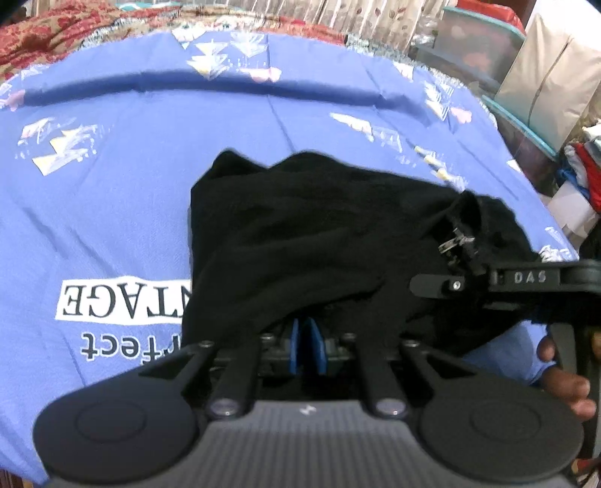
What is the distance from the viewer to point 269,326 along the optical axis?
122 millimetres

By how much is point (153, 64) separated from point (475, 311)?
0.638 m

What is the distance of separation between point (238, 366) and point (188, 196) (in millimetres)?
216

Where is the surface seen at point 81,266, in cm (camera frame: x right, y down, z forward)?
(-17.6, 0.8, 16.5)

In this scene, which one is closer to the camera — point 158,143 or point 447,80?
point 158,143

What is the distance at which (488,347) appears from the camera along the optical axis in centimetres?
20.9

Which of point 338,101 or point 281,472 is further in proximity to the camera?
point 338,101

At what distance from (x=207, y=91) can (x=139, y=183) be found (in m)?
0.324

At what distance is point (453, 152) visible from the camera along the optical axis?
1.808 ft

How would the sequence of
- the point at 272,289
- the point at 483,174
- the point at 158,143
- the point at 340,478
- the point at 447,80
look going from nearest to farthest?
the point at 340,478 → the point at 272,289 → the point at 158,143 → the point at 483,174 → the point at 447,80

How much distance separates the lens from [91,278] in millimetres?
164

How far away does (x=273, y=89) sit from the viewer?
484 mm

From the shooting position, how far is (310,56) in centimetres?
52.0

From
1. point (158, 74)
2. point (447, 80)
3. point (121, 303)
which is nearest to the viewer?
point (121, 303)

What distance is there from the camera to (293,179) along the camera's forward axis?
0.173 metres

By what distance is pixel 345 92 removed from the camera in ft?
1.756

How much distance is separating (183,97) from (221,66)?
0.348 ft

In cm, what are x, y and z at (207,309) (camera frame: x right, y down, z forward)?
(-4.7, 2.5, 12.3)

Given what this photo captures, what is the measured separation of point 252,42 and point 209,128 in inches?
12.82

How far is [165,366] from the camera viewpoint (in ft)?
0.245

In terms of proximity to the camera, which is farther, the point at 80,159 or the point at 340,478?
the point at 80,159

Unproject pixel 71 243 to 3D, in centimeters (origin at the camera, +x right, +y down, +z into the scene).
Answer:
(-19.7, -1.1, 17.1)

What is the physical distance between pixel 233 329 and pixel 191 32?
67.1cm
